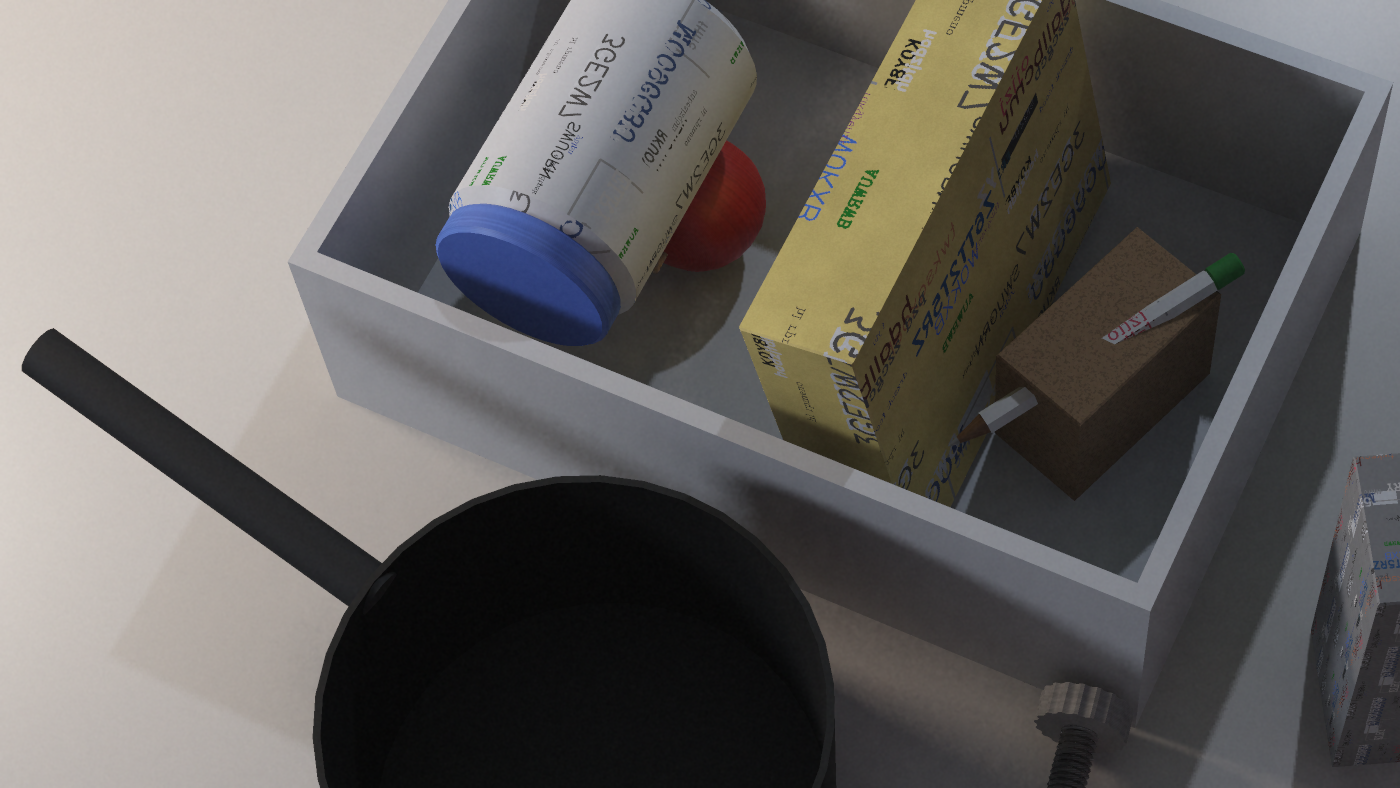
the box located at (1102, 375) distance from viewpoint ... 1.32 metres.
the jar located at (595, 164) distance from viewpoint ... 1.30 metres.
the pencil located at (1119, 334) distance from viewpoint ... 1.33 metres.
